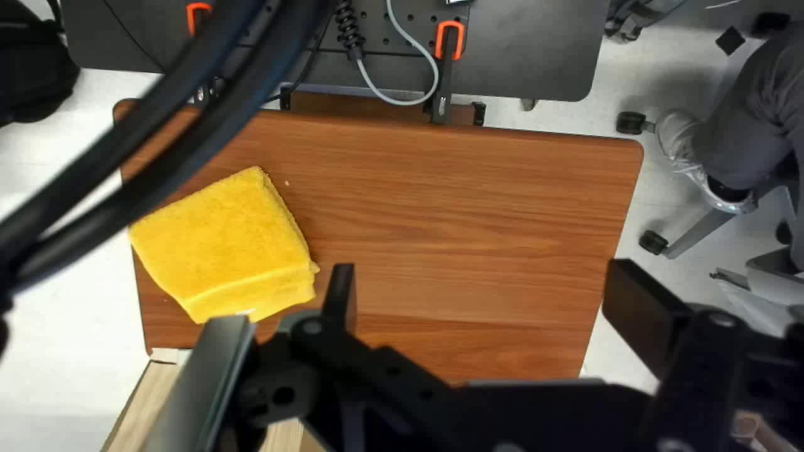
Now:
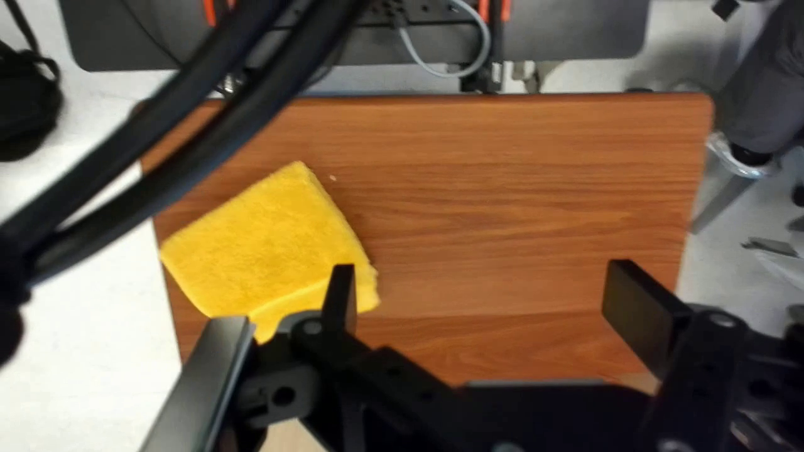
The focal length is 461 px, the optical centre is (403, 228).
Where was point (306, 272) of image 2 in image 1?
[253, 263]
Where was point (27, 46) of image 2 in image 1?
[52, 17]
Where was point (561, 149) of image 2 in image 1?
[495, 179]
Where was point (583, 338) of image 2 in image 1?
[507, 349]
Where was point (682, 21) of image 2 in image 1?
[685, 51]
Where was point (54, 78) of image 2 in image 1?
hidden
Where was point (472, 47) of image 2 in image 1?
[426, 79]
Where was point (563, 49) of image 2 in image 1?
[511, 88]
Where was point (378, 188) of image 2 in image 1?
[327, 195]
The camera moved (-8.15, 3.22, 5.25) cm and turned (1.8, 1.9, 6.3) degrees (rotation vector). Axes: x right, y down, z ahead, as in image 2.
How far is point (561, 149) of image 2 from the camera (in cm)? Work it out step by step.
Match in image 1: (495, 179)
Lens distortion: small
With the camera's turn undone = (495, 179) rotated by (-1.8, -1.9, -6.3) degrees = (474, 185)
Shift in x = 474 - 561 = -87 px
Pixels from centre = 474 - 403 = 71 px
Depth = (focal length * move right - pixels from centre * move ahead) / shift = (461 * (-8.15) - 71 * 5.25) / (-87) = (-3757.15 - 372.75) / (-87) = -4129.9 / (-87) = 47.5 cm
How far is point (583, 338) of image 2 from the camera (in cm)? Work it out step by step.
Match in image 1: (507, 349)
Lens distortion: small
With the camera's turn undone = (507, 349) rotated by (-1.8, -1.9, -6.3) degrees = (505, 352)
Shift in x = 505 - 583 = -78 px
Pixels from centre = 505 - 403 = 102 px
Depth = (focal length * move right - pixels from centre * move ahead) / shift = (461 * (-8.15) - 102 * 5.25) / (-78) = (-3757.15 - 535.5) / (-78) = -4292.65 / (-78) = 55.0 cm
